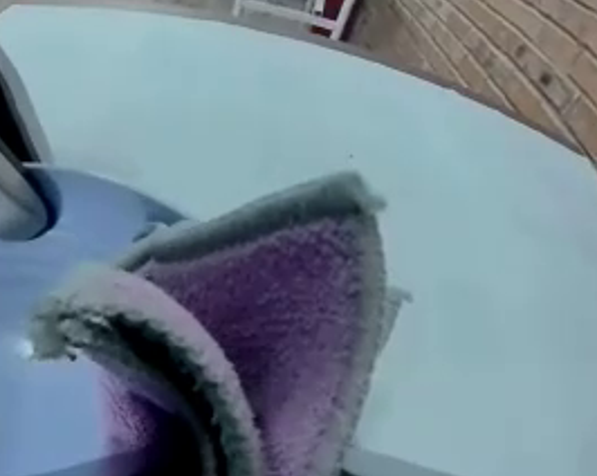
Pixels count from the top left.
the surface at x=537, y=405 z distance from camera (mm): 169
the surface at x=37, y=187 compared to the surface at x=420, y=304, nearer: surface at x=37, y=187
range to the surface at x=111, y=106 (mm): 200
